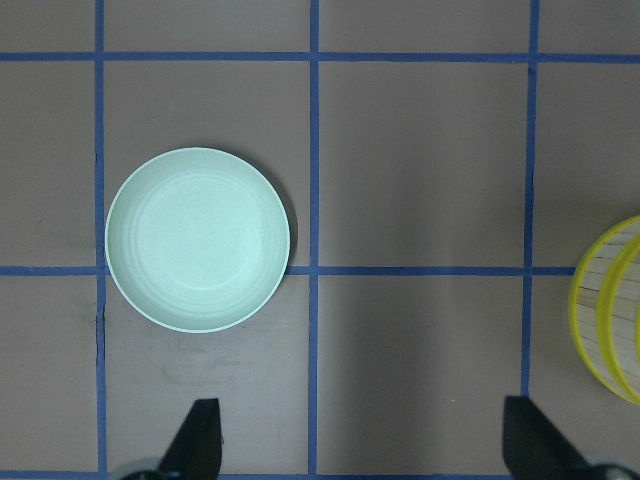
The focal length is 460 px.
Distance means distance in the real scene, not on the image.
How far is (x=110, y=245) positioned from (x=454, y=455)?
45.3 centimetres

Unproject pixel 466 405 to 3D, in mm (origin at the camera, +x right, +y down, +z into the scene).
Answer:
(163, 191, 531)

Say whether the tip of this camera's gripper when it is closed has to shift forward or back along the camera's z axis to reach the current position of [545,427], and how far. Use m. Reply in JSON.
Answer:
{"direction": "back", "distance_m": 0.036}

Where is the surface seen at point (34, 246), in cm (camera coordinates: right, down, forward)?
(-33.1, 0.8, 52.6)

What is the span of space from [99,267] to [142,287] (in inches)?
2.30

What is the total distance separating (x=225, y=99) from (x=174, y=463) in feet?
1.53

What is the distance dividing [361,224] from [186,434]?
0.42 m

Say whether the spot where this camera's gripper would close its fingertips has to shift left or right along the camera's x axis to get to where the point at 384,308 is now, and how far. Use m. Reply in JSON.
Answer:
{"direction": "right", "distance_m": 0.057}

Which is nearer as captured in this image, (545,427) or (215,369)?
(545,427)

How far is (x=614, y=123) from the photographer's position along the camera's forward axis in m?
0.52

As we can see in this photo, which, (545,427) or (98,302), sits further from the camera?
(98,302)

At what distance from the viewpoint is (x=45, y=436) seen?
533 millimetres

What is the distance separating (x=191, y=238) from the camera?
522 mm

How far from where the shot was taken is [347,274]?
20.73 inches

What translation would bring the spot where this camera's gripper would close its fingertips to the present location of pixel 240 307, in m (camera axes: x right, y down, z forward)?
(-0.106, 0.018, 0.357)

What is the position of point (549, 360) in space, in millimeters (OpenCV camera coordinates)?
(257, 139, 528)

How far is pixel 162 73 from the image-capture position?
52.1cm

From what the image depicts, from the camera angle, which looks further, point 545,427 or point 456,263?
point 456,263

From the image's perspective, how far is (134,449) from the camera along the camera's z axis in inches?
21.00

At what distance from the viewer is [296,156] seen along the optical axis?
1.717ft

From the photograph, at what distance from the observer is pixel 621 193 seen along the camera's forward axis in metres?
0.52

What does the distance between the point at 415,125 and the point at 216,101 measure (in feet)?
0.74

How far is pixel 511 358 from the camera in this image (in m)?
0.53

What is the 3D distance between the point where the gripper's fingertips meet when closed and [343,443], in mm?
412

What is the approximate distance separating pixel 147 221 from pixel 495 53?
435 mm
